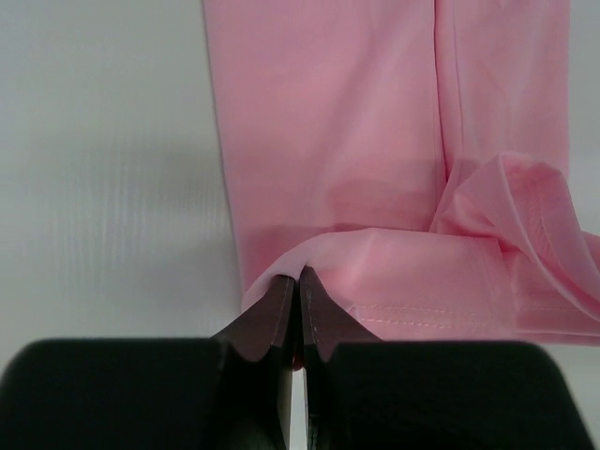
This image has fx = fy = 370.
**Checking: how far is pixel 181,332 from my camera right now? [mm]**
196 mm.

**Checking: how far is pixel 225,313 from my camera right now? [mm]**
199 mm.

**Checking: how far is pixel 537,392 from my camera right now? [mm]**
30 mm.

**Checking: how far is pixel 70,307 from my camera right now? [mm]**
186 mm.

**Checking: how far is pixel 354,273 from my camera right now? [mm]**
183 mm.

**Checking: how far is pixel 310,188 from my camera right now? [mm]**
197 mm.

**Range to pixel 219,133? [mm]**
193 mm.

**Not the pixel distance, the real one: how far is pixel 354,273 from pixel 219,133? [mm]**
100 mm.

